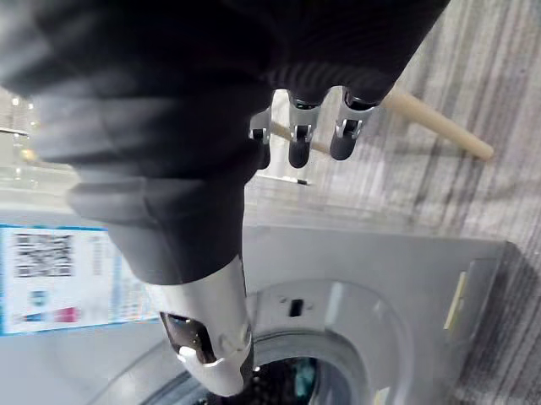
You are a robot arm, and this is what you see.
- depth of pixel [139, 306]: 18 centimetres
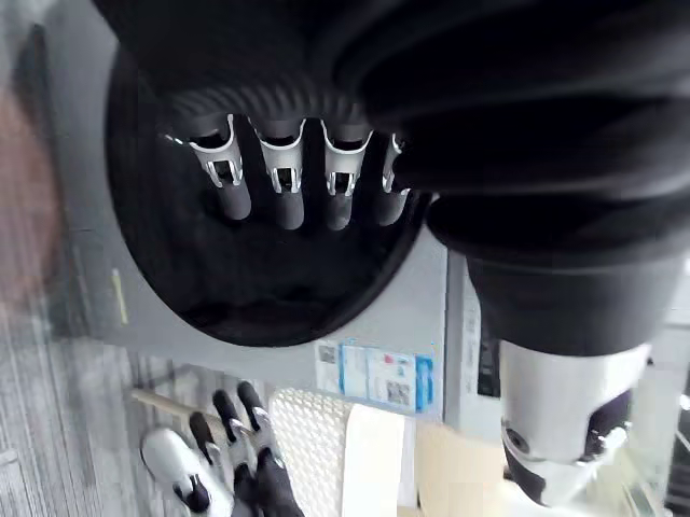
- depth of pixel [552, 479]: 15 centimetres
